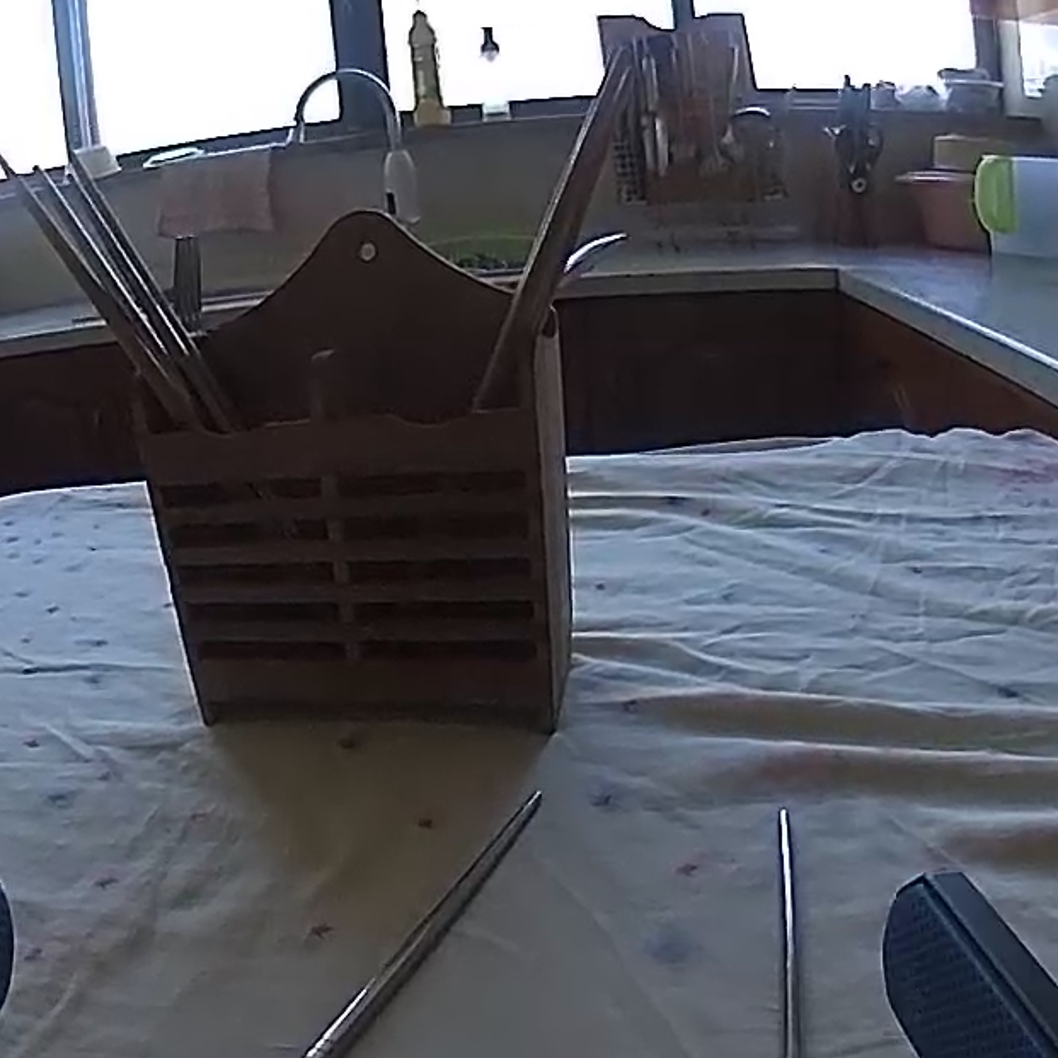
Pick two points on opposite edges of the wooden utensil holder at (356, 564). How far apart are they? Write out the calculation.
Real span ≈ 19.0 cm
Opposite edges: (342, 223), (360, 715)
Span in the image = √((360 − 342)² + (715 − 223)²) = 492 px
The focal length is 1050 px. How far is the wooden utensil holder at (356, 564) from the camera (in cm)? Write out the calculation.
Distance = focal length × real span / span in the image = 1050 × 19.0 / 492 = 40.5 cm
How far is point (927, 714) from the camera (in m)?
0.344
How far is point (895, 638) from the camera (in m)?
0.405
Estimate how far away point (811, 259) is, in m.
1.428
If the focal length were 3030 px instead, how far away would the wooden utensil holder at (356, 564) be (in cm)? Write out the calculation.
Distance = focal length × real span / span in the image = 3030 × 19.0 / 492 = 117.0 cm
